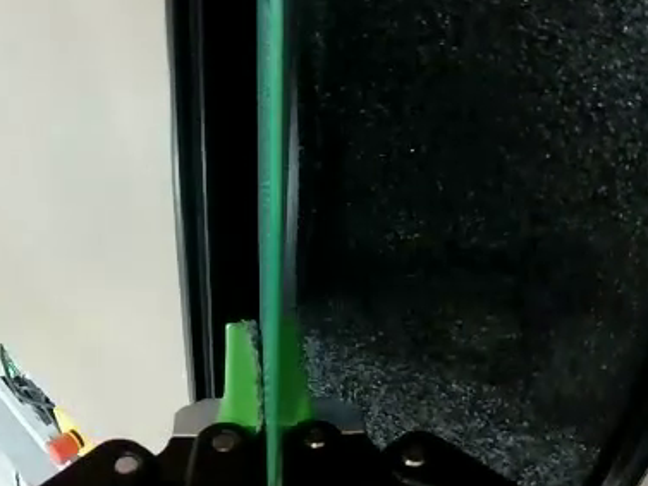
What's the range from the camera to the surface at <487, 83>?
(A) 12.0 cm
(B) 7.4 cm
A
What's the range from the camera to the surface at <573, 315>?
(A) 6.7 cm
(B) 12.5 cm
B
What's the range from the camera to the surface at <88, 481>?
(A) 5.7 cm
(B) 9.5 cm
B
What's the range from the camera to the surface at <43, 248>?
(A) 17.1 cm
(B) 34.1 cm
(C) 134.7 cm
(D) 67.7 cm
B
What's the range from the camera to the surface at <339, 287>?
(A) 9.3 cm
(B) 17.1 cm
B
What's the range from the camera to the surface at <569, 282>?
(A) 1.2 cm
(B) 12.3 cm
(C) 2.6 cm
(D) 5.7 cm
B
